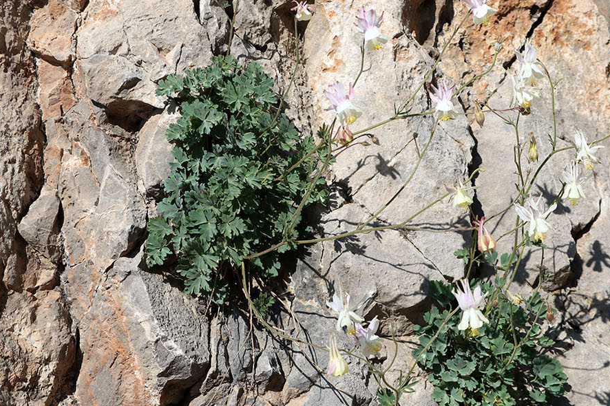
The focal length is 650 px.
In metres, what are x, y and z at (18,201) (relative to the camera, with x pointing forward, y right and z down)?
(3.99, -1.70, 0.00)

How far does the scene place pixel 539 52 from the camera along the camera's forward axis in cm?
500

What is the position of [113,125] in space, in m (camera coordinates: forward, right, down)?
(4.32, -1.22, -0.49)

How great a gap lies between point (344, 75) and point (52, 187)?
205 cm

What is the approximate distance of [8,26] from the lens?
435cm

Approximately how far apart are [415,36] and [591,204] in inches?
68.6

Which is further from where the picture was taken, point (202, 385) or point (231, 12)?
point (231, 12)

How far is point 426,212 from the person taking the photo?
424 centimetres

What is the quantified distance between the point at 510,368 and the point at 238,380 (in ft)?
5.37

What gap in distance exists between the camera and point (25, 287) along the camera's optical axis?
153 inches

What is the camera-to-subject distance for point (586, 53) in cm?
496

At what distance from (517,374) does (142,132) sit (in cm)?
286

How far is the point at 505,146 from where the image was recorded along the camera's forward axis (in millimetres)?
4595

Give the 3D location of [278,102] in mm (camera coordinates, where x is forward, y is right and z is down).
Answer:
(4263, -166, -639)

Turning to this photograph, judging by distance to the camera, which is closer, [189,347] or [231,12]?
[189,347]

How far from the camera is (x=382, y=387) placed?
3862 millimetres

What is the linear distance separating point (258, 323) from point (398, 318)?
89cm

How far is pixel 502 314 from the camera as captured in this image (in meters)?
3.97

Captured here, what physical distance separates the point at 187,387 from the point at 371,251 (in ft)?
4.57

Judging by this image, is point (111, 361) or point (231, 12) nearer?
point (111, 361)

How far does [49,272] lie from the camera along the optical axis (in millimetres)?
3962
